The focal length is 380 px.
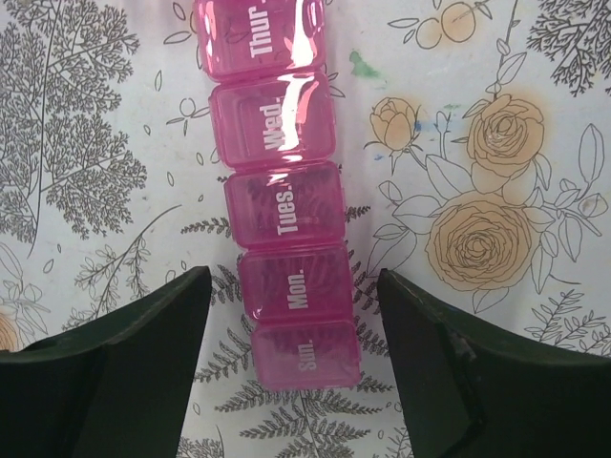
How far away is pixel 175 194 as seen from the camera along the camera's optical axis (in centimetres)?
15.5

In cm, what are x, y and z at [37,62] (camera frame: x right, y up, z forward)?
(-10.4, 6.8, 14.8)

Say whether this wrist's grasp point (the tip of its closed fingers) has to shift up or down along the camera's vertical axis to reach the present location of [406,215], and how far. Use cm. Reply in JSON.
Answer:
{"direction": "up", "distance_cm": 2.5}

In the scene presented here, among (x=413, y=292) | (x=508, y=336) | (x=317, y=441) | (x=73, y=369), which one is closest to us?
(x=73, y=369)

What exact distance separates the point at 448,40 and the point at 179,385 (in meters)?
0.14

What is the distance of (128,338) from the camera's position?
0.08 metres

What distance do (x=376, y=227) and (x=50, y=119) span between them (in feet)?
0.46

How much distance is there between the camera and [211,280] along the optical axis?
0.16m

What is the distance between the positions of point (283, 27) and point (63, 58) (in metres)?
0.09

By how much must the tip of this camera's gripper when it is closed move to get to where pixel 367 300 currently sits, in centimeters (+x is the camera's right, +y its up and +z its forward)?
(3.0, -1.0, 0.6)

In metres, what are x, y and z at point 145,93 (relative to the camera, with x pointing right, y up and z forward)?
(-0.060, 0.054, 0.146)

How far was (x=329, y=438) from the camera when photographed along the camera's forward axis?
0.572 feet

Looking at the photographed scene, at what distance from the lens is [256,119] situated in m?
0.12

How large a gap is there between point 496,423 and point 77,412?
7.2 centimetres

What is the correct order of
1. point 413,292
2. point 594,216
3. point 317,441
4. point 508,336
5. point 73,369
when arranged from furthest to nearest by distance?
point 317,441 → point 594,216 → point 413,292 → point 508,336 → point 73,369

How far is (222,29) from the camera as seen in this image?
0.12m

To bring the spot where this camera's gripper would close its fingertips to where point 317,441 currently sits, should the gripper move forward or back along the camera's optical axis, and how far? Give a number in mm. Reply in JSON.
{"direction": "forward", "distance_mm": 26}

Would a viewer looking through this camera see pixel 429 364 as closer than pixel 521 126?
Yes

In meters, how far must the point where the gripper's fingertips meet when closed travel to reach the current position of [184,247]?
0.05

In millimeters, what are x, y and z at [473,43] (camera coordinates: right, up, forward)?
(60, 65, 127)

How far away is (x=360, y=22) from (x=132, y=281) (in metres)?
0.14

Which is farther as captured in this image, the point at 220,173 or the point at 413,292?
the point at 220,173

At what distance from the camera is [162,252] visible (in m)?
0.16

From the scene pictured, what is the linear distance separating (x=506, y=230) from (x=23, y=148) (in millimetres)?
200

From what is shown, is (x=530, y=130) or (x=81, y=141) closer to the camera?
(x=530, y=130)

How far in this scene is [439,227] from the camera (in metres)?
0.14

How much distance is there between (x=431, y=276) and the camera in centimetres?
14.9
